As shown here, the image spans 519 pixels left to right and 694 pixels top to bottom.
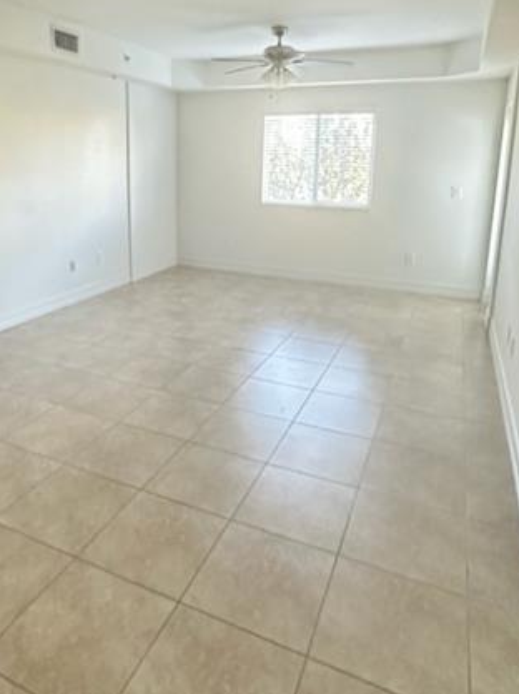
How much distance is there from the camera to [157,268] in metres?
6.33

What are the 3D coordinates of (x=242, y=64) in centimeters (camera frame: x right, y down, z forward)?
(-20, -325, 527)

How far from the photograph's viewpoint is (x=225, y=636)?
1.82m

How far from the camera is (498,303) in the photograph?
172 inches

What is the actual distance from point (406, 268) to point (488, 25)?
3.00 meters

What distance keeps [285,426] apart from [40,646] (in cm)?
162

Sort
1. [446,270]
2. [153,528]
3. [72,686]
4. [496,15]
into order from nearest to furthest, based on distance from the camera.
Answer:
[72,686] < [153,528] < [496,15] < [446,270]

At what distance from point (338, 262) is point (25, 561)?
4.82 m

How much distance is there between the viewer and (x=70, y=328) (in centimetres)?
433

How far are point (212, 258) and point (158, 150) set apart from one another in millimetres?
1571

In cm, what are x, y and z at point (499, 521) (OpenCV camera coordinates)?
(100, 69, 243)

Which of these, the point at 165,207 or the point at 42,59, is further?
the point at 165,207

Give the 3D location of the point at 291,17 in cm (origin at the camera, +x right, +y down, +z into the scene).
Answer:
(26, -260, 360)

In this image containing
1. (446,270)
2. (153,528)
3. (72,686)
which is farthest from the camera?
(446,270)

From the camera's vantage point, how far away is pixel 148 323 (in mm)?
4557

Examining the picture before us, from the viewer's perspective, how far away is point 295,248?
6166 millimetres

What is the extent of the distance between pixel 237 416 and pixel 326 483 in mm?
715

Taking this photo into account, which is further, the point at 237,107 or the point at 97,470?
the point at 237,107

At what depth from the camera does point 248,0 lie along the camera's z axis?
10.5 ft

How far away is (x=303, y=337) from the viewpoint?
443 centimetres

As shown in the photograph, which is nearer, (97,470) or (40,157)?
(97,470)

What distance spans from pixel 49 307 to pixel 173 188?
8.27 feet

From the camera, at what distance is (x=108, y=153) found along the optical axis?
196 inches
